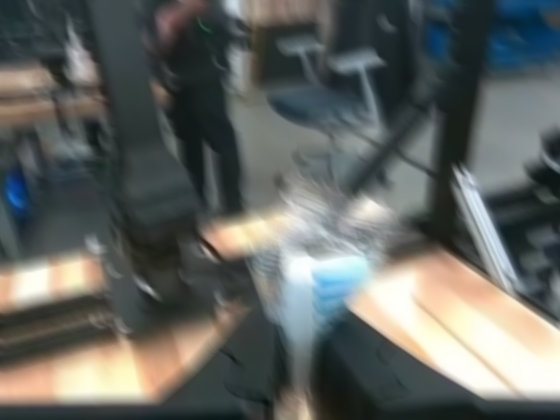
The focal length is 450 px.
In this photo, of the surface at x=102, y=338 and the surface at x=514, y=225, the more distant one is the surface at x=514, y=225.
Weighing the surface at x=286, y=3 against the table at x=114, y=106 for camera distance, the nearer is the table at x=114, y=106.
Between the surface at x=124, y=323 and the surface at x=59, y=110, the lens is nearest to the surface at x=124, y=323.
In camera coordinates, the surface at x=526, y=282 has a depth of 0.68 m.
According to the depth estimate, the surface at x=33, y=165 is 2.52 m from the camera.
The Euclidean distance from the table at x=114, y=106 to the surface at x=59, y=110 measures 1.23 m.
